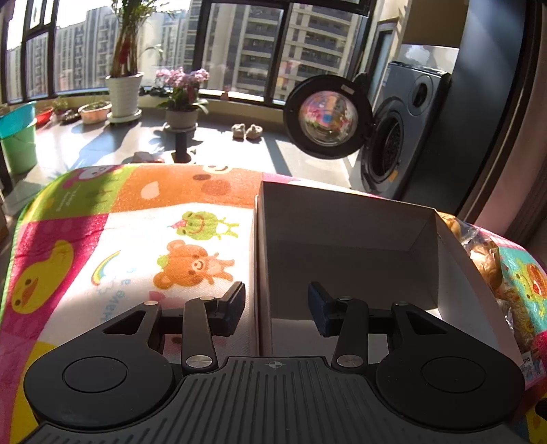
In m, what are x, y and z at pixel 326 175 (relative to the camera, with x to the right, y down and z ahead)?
(0.337, -0.334, 1.655)

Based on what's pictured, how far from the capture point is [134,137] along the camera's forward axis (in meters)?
1.62

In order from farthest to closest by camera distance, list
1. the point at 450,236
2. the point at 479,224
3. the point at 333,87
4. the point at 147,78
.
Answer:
1. the point at 147,78
2. the point at 333,87
3. the point at 479,224
4. the point at 450,236

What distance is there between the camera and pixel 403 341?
6.3cm

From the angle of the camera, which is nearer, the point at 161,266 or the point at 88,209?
the point at 161,266

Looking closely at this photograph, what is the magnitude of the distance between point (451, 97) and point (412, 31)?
0.72 m

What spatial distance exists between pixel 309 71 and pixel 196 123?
1088 mm

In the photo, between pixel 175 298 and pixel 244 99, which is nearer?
pixel 175 298

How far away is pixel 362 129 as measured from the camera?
1.33 meters

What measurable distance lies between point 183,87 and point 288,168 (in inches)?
39.76

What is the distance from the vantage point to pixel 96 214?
0.949 ft

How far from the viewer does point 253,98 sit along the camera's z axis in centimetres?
208.4

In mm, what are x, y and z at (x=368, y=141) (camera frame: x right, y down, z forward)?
(532, -484, 1357)

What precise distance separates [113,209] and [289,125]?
1.25m

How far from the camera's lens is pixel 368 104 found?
1234 millimetres

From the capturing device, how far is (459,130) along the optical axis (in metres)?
0.62

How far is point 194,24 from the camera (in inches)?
64.32

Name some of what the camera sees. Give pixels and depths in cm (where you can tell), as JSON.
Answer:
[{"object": "green bucket", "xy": [17, 143]}, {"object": "cartoon-printed mat", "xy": [137, 239], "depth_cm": 24.4}]
